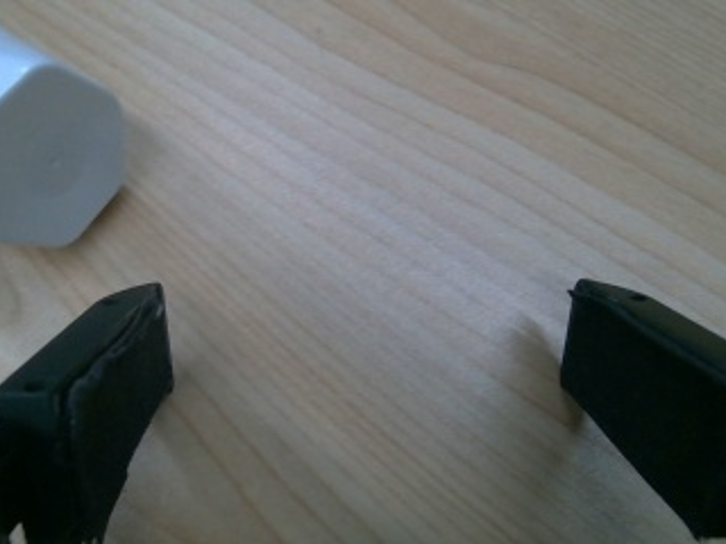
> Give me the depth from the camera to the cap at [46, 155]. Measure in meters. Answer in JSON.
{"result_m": 0.086}
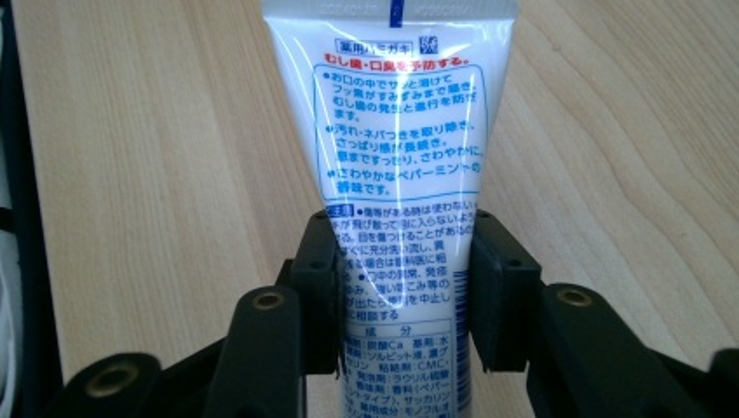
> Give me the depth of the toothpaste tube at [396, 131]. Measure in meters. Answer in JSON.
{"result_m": 0.074}
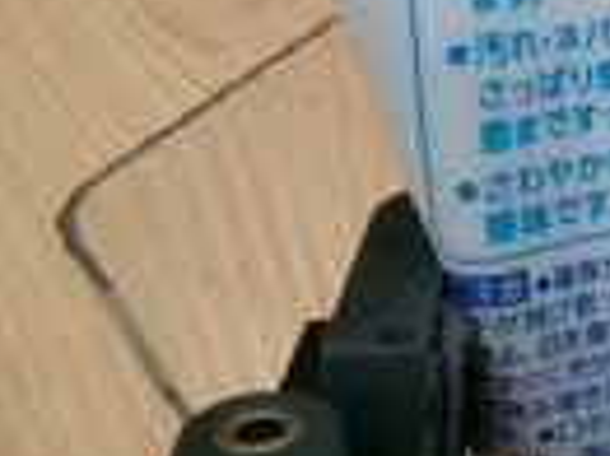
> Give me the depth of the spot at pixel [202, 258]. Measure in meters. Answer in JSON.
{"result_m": 0.268}
